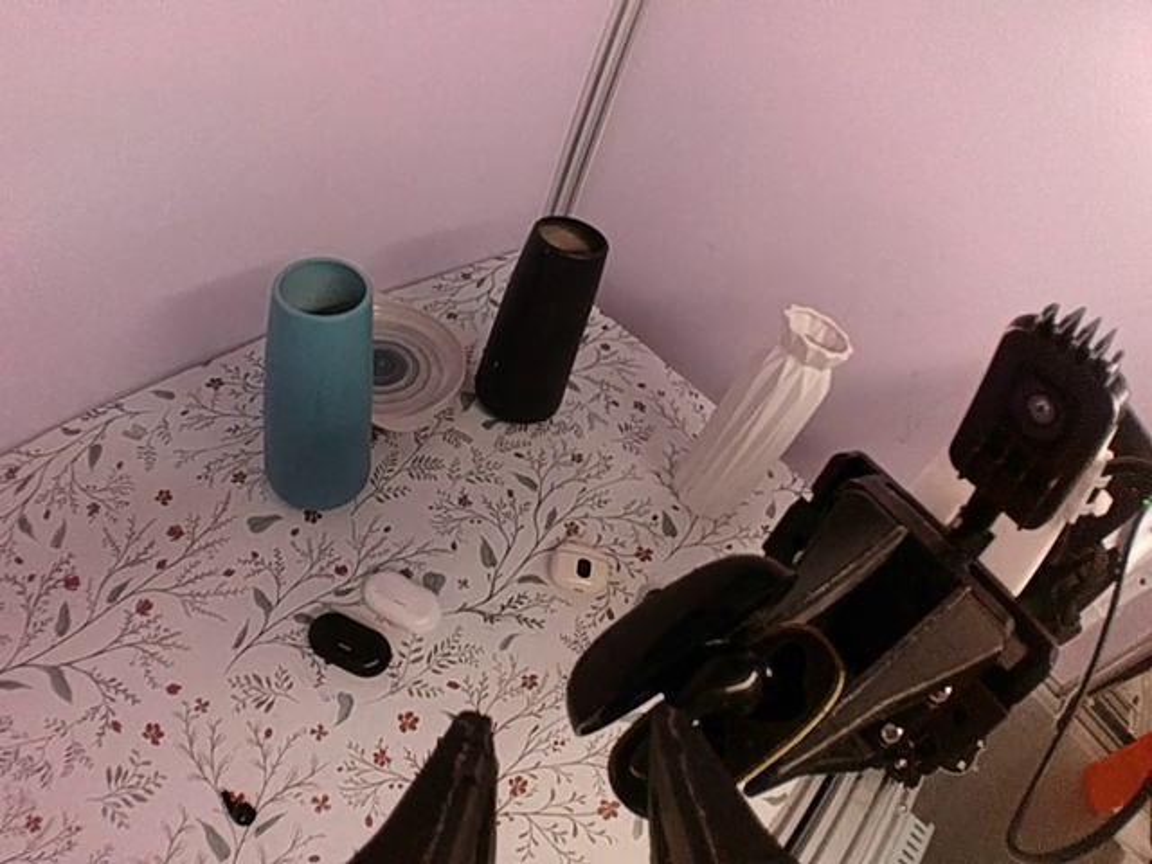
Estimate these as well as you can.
If this shot were printed on clear film and looked at from the front, would the black vase at column 542, row 319 appear on the right or left of the white ribbed vase at column 778, row 395?
Options: left | right
Answer:
left
Where should a text box go to avoid covering the white ribbed vase at column 778, row 395, left or right?
Options: left | right
Answer:
left
For the teal vase at column 317, row 351 to have a smaller x coordinate than the black vase at column 542, row 319, which way must the x-axis increase across the image: left or right?
Options: right | left
Answer:
right
If both were the same real size, which would look smaller in the photo: the black vase at column 542, row 319 or the teal vase at column 317, row 351?
Options: the teal vase | the black vase
Answer:
the black vase
With pixel x increasing to the right, is the teal vase at column 317, row 351's x-coordinate minus the image centre's x positive or negative?
Options: negative | positive
Answer:
negative
